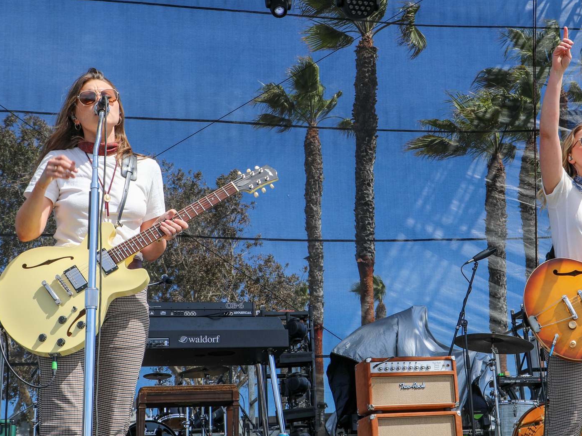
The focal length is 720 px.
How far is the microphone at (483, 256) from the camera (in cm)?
414.1
